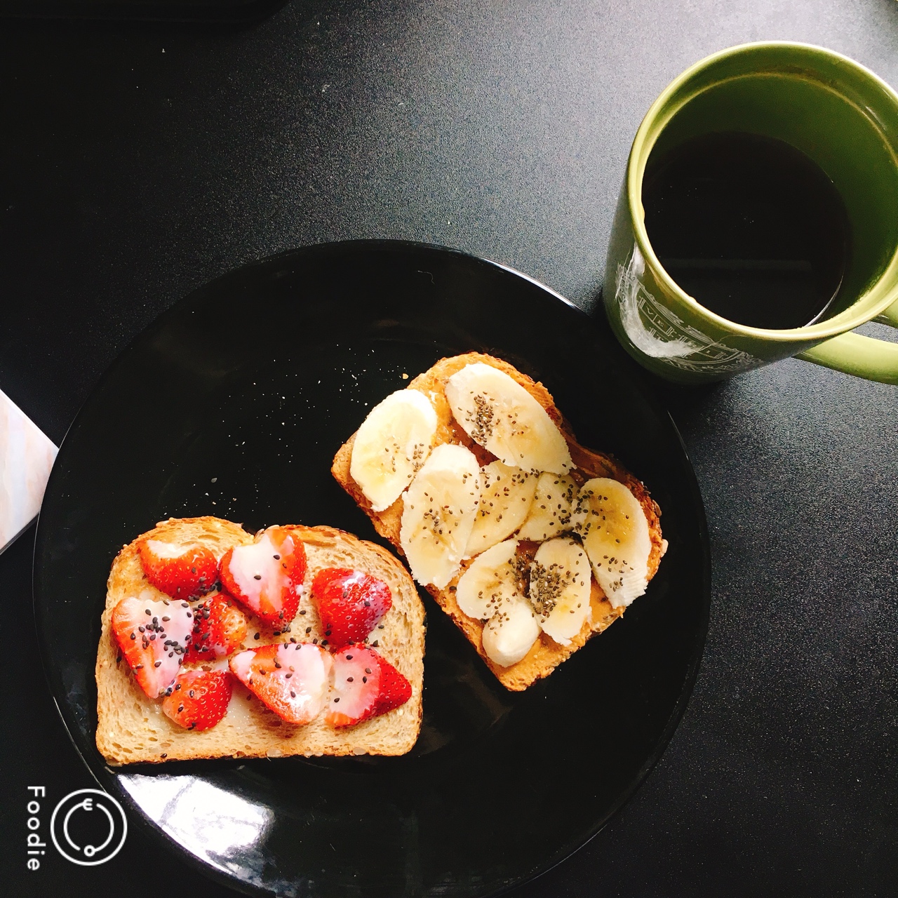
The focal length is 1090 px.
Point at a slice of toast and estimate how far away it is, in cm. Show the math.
Location: (586, 471)
Opposite edges: (425, 371), (581, 645)
Size in pixels = √((581 - 425)² + (645 - 371)²) = 315 px
Actual size ≈ 12.0 cm
Depth = focal length · actual size / size in pixels = 1090 · 12.0 / 315 = 41.5 cm
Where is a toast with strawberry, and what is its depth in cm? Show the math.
Location: (258, 647)
Opposite edges: (99, 647), (422, 644)
Size in pixels = √((422 - 99)² + (647 - 644)²) = 323 px
Actual size ≈ 12.3 cm
Depth = focal length · actual size / size in pixels = 1090 · 12.3 / 323 = 41.5 cm
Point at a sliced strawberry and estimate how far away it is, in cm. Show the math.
Location: (286, 678)
Opposite edges: (231, 658), (326, 692)
Size in pixels = √((326 - 231)² + (692 - 658)²) = 101 px
Actual size ≈ 3.8 cm
Depth = focal length · actual size / size in pixels = 1090 · 3.8 / 101 = 41.0 cm
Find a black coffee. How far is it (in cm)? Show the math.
Location: (748, 227)
Opposite edges: (653, 156), (834, 295)
Size in pixels = √((834 - 653)² + (295 - 156)²) = 228 px
Actual size ≈ 7.3 cm
Depth = focal length · actual size / size in pixels = 1090 · 7.3 / 228 = 34.9 cm
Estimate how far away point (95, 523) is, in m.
0.42
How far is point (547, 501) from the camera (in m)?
0.41
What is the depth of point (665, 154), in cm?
33.9
